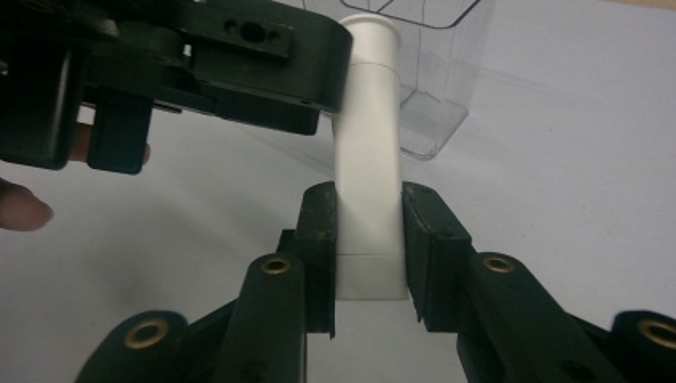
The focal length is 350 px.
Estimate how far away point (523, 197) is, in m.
0.191
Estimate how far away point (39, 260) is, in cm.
20.4
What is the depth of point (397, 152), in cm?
8.8
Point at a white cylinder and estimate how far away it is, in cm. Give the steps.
Pixel: (372, 270)
Opposite edges: (336, 157), (399, 156)
Span in the image = √((399 - 336)² + (157 - 156)²) = 63 px
True span ≈ 1.6 cm
Distance = focal length × true span / span in the image = 350 × 1.6 / 63 = 8.9 cm
